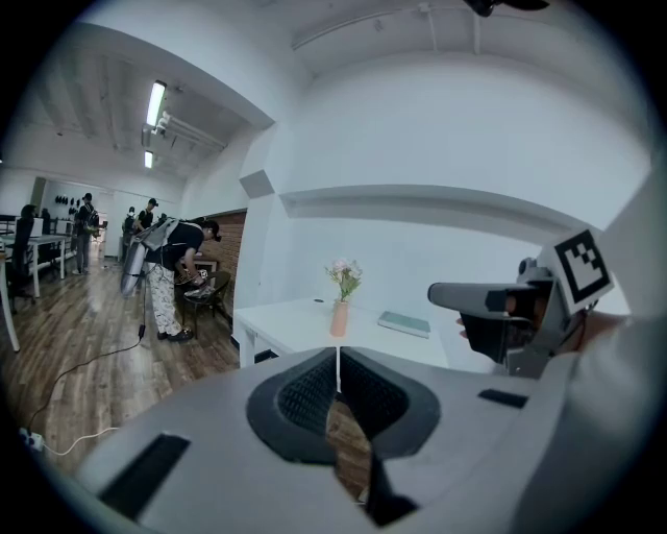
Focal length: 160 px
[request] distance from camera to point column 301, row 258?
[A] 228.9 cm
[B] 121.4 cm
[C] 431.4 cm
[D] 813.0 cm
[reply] [B] 121.4 cm
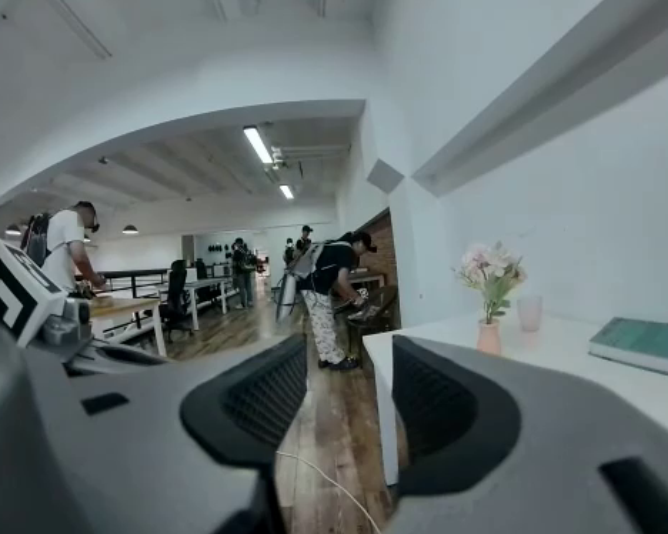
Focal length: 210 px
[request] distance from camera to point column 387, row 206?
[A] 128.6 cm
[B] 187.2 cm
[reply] [B] 187.2 cm
